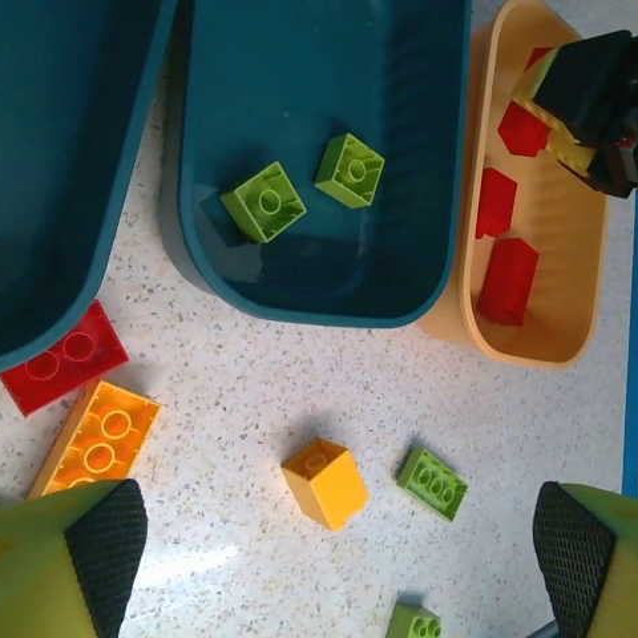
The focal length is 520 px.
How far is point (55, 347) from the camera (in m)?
0.219
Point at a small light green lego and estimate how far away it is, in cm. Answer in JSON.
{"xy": [351, 166], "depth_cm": 31.5}
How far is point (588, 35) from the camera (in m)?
0.509
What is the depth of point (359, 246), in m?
0.339
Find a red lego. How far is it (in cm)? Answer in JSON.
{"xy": [91, 351], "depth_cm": 22.8}
